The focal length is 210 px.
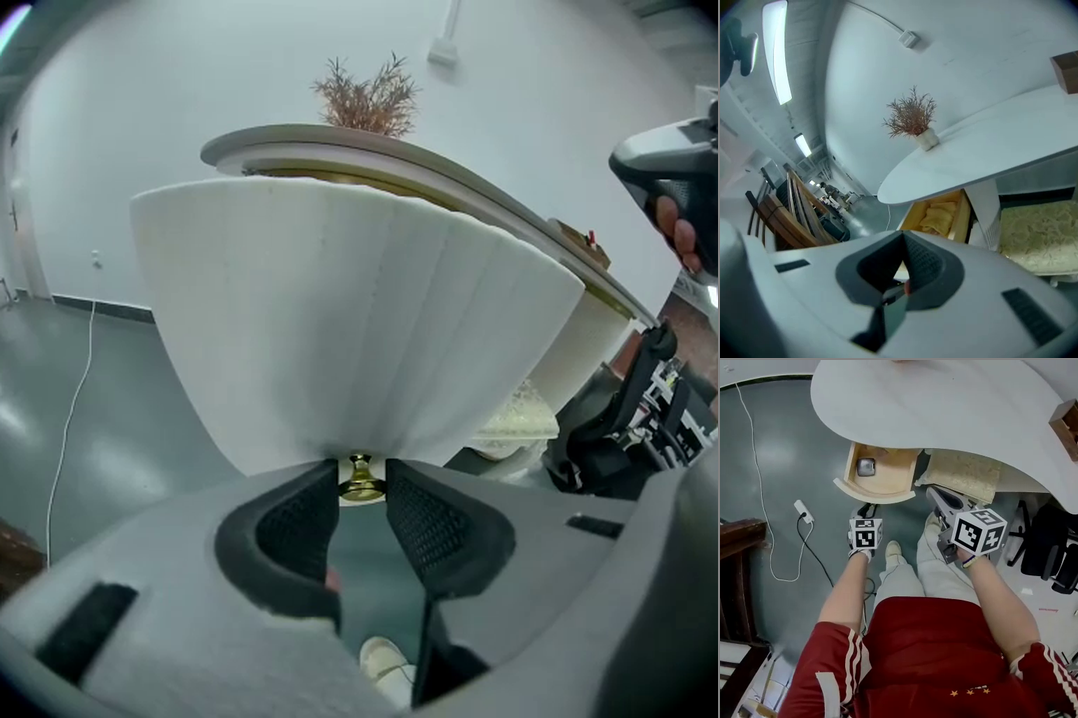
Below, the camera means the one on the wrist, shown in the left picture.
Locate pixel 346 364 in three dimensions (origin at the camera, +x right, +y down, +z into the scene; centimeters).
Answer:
(-0.5, 0.2, 9.2)

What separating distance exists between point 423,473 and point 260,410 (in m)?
0.09

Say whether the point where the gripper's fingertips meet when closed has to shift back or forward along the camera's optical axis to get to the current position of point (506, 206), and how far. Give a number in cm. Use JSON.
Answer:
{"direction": "forward", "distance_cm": 7.5}

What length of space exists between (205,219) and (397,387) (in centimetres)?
10.9

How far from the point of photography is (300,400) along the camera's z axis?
10.0cm

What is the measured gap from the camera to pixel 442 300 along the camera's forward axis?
0.267 feet

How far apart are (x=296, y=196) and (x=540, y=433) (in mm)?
581

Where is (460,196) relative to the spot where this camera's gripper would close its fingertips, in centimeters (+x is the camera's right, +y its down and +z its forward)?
(9.9, -22.4, 6.8)

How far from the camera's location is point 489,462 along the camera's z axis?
0.50 metres

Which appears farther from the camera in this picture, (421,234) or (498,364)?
(498,364)

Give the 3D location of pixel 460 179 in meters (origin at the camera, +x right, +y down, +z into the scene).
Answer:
(0.099, -0.176, 0.156)

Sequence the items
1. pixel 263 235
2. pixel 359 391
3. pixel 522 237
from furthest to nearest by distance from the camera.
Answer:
1. pixel 522 237
2. pixel 359 391
3. pixel 263 235

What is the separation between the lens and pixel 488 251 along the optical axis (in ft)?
0.23

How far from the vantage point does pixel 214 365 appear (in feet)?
0.32

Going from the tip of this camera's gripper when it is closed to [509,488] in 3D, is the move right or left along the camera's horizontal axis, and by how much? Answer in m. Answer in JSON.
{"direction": "right", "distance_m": 0.049}

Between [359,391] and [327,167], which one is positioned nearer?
[359,391]

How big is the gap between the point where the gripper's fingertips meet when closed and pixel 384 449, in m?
0.005

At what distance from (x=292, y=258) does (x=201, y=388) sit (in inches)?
3.62

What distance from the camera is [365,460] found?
0.11 m

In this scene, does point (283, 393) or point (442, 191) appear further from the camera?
point (442, 191)

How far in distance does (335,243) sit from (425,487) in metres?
0.10

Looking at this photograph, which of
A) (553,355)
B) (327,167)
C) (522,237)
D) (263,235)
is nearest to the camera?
(263,235)

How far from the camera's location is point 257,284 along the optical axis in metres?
0.08

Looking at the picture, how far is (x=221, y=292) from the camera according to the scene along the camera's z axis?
78mm

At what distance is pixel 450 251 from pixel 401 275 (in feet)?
0.07

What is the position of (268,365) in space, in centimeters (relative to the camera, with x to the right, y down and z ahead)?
(-4.2, 0.3, 9.3)

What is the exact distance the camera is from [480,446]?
40.1 centimetres
